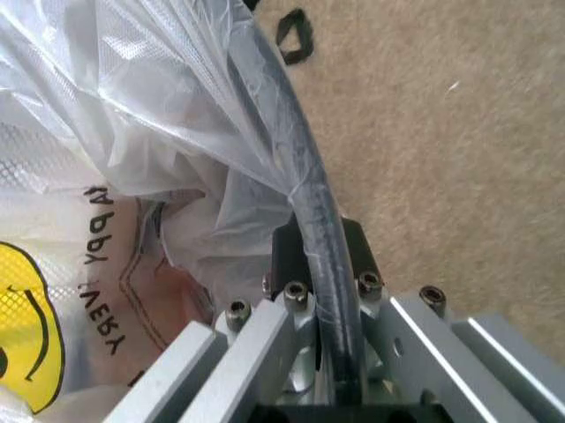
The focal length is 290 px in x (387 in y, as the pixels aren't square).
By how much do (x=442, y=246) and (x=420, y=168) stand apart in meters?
0.069

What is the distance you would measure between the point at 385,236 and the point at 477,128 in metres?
0.128

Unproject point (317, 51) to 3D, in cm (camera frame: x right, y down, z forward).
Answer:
(5.2, -16.6, 39.5)

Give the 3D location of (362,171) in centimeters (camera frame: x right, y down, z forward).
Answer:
(10.3, -3.8, 35.9)

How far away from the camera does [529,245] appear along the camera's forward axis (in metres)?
0.277

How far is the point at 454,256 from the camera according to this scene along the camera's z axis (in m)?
0.306

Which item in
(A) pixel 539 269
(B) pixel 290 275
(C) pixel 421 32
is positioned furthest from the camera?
(C) pixel 421 32

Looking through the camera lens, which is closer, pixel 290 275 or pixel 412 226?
pixel 290 275

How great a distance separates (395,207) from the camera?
1.105 feet

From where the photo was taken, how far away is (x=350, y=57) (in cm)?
37.3

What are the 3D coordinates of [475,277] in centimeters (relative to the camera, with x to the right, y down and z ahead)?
(20.4, 5.1, 29.6)

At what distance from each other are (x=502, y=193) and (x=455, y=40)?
0.444 ft

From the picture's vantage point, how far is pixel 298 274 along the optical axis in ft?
0.326

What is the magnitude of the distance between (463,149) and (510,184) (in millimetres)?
51

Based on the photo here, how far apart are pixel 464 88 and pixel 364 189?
134 mm

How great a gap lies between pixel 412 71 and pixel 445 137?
7.0 centimetres

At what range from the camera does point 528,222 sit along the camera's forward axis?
27.9cm

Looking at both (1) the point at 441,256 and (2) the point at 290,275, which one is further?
(1) the point at 441,256

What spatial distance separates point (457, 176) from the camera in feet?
1.012

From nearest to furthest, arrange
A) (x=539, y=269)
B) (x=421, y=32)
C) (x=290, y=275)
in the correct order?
(x=290, y=275) → (x=539, y=269) → (x=421, y=32)

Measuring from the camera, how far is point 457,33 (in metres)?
0.317

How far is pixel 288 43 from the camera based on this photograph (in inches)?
16.41
